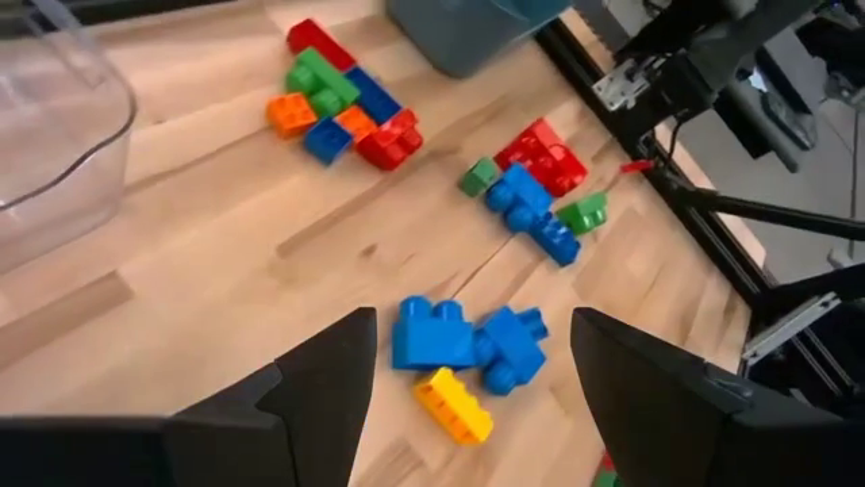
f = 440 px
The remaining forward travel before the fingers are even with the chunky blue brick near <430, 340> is 212 millimeters.
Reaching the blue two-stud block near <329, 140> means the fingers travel 108 millimeters to the left, 12 millimeters up and 305 millimeters forward.
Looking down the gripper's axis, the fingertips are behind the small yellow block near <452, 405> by 184 millimeters.
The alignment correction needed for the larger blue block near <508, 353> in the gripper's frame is 53 millimeters to the right and 166 millimeters down.
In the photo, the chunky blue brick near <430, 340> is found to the left of the gripper.
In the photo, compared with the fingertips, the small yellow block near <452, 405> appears lower.
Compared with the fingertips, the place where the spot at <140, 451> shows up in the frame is lower.
